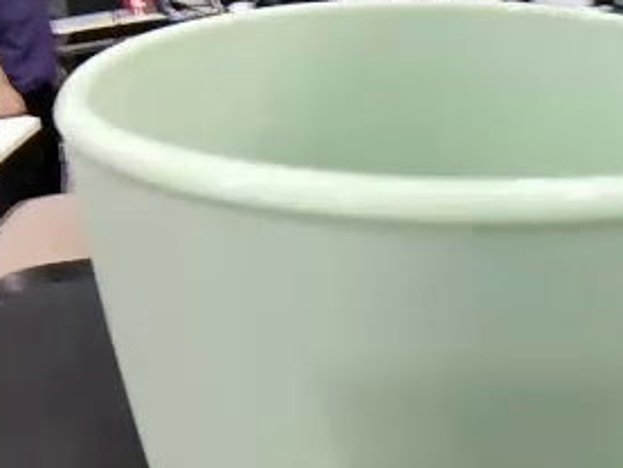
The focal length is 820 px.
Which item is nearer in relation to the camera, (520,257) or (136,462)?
(520,257)

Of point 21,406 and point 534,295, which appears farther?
point 21,406

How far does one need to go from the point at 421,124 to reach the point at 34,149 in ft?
7.067

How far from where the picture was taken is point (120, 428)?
1.476 ft

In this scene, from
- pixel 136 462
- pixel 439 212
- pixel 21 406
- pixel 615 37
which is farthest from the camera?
pixel 21 406

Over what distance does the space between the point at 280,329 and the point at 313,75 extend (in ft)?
0.213

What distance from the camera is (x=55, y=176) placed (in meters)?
2.177

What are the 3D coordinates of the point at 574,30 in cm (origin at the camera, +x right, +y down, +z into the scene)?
(3.8, -3.0, 11.2)

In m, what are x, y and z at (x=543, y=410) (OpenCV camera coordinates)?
(0.018, 0.014, 0.061)

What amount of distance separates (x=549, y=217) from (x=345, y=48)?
2.85 inches

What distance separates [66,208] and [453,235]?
843 millimetres

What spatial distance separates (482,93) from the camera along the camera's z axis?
0.399 feet

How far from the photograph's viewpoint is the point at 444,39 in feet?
0.393

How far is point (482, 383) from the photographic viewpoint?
2.34 inches

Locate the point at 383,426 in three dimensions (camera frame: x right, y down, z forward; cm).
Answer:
(0.5, 1.5, 6.3)

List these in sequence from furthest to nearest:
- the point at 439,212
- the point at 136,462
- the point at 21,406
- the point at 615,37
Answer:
the point at 21,406 → the point at 136,462 → the point at 615,37 → the point at 439,212

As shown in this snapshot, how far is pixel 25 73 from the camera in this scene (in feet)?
6.821

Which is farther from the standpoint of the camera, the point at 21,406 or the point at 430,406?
the point at 21,406

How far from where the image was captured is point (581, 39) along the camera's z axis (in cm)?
11.2

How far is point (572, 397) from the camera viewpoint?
0.198ft

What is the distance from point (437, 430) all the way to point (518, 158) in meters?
0.070

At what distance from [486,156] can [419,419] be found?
71 millimetres

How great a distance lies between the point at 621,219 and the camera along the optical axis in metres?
0.053
